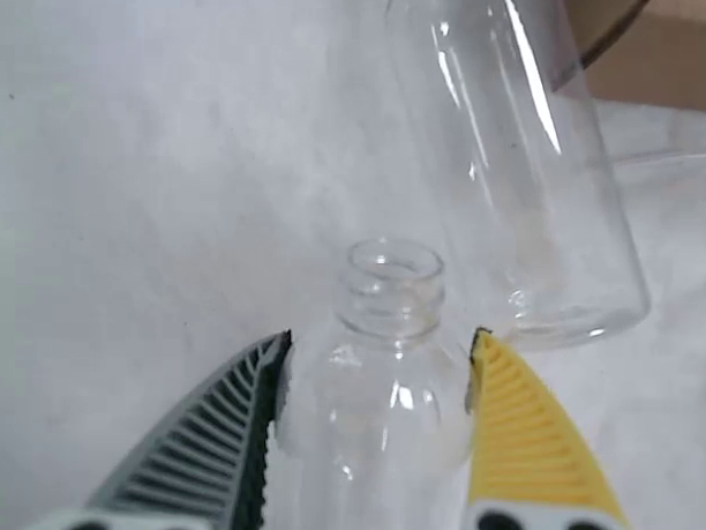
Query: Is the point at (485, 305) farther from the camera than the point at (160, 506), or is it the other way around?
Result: The point at (485, 305)
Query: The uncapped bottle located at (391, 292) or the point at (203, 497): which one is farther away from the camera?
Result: The uncapped bottle located at (391, 292)
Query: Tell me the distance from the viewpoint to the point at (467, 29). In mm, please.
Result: 151 mm
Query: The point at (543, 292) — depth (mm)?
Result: 152 mm
